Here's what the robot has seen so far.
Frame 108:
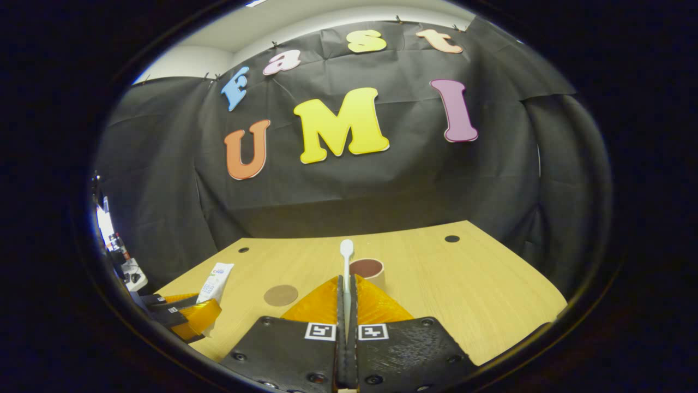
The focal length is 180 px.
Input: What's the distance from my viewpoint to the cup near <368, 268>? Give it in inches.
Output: 13.1
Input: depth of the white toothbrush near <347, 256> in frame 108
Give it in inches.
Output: 6.3
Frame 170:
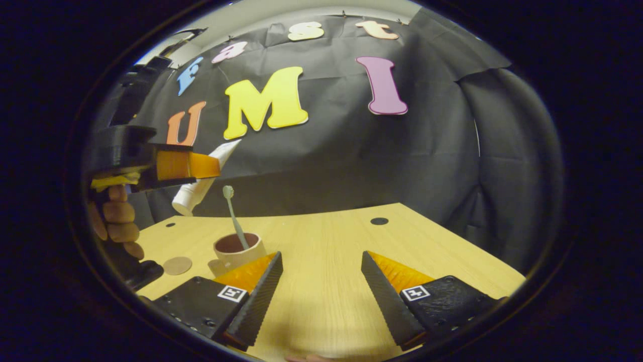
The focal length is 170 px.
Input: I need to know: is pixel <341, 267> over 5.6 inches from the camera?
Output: yes
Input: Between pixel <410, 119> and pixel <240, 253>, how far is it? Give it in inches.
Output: 25.6
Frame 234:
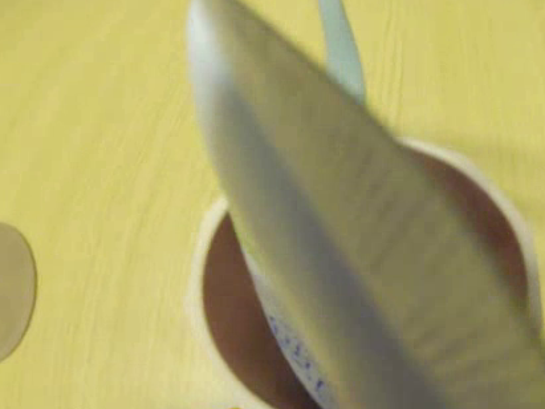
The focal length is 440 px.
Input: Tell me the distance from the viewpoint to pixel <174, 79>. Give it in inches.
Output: 10.1
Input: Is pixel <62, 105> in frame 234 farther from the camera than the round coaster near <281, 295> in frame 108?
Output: no
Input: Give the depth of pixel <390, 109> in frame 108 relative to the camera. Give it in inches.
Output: 22.4
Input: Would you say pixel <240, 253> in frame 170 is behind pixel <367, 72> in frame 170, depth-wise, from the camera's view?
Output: no
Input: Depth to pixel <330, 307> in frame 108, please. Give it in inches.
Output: 3.6
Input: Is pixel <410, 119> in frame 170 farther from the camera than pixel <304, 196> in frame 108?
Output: no
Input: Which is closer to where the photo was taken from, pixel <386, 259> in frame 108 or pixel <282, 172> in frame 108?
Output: pixel <386, 259> in frame 108
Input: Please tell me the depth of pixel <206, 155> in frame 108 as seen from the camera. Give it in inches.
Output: 28.5
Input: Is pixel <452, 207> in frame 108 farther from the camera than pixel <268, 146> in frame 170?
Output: yes
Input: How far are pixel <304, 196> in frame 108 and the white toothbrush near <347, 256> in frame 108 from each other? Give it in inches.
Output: 22.6
